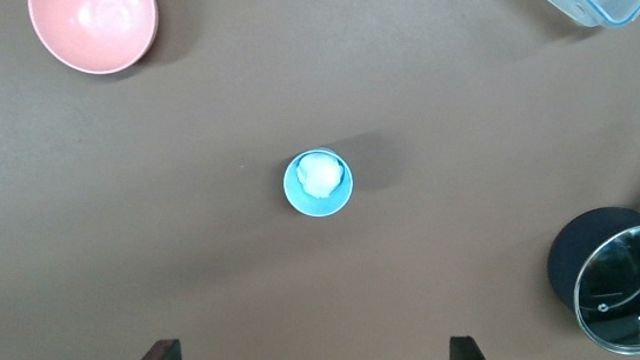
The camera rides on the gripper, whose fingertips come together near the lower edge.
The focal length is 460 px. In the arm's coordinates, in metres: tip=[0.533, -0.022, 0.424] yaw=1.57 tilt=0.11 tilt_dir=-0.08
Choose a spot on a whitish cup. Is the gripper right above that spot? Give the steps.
Whitish cup: pixel (318, 182)
Spot straight below the gripper: (338, 149)
Offset right in the picture ~ -0.026 m
Offset up in the picture ~ -0.043 m
Picture right, in the arm's axes = (cos(yaw), sin(yaw)) = (cos(1.57), sin(1.57)) = (0.001, 1.000)
Picture up, in the arm's axes = (-sin(yaw), cos(yaw)) = (-1.000, 0.001)
Move = offset right * picture right + offset up * picture up = -0.026 * (0.001, 1.000) + (-0.043) * (-1.000, 0.001) = (0.043, -0.026) m
New position = tip + move = (0.533, -0.022) + (0.043, -0.026) = (0.576, -0.048) m
Distance to move = sqrt(0.043**2 + (-0.026)**2) = 0.050 m
Lined up (within 0.02 m)? 0.050 >= 0.02, so no
